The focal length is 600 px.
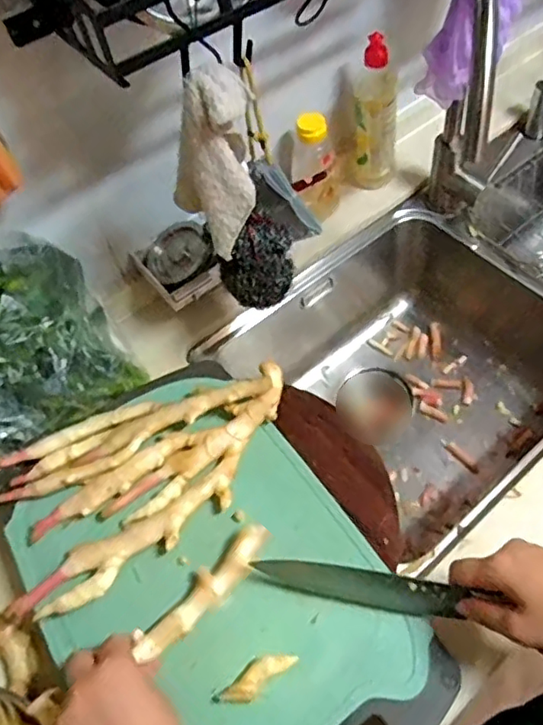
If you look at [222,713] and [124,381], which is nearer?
[222,713]

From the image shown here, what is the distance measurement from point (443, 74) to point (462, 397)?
464mm

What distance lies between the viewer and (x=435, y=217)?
0.86 m

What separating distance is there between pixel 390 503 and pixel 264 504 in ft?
0.40

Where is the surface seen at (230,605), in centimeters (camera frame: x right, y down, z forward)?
(-3.4, 20.6, 53.1)

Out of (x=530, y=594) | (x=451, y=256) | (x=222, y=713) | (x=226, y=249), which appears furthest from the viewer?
(x=451, y=256)

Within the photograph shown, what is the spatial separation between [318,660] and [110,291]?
49.1 centimetres

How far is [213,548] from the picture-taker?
574mm

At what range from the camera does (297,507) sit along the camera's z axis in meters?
0.59

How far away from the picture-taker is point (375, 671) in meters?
0.51

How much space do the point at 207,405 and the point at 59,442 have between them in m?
0.16

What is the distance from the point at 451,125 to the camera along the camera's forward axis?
759 mm

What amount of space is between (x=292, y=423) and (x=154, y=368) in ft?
0.68

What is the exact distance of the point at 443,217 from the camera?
885 mm

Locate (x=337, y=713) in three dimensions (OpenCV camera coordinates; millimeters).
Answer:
(53, 277, 495)

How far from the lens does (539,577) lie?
0.43 m

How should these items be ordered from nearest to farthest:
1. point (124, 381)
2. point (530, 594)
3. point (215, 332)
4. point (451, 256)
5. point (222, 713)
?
point (530, 594) → point (222, 713) → point (124, 381) → point (215, 332) → point (451, 256)

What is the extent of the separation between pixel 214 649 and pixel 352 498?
17.8 cm

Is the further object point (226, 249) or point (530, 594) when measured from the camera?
point (226, 249)

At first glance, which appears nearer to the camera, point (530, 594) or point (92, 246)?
point (530, 594)

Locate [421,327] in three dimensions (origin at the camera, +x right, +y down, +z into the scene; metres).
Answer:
(0.249, -0.059, 0.981)

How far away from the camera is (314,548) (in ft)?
1.83

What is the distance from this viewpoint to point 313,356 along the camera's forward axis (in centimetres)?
98.6
